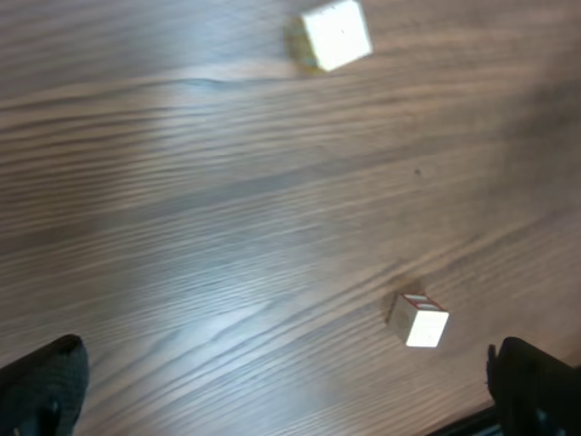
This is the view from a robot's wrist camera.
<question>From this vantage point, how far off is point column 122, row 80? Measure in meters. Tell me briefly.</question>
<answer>The camera sees point column 122, row 80 at a depth of 0.215 meters.</answer>
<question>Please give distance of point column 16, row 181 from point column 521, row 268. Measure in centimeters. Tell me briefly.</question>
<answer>The Euclidean distance from point column 16, row 181 to point column 521, row 268 measures 39.8 centimeters.</answer>
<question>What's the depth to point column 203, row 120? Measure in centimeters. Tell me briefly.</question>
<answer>The z-distance from the camera to point column 203, row 120 is 23.5 centimeters.</answer>
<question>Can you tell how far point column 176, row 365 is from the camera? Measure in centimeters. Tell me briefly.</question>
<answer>The depth of point column 176, row 365 is 27.8 centimeters.</answer>
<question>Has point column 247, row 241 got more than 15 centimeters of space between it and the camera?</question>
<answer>Yes</answer>
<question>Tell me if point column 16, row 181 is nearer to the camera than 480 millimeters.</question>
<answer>Yes</answer>
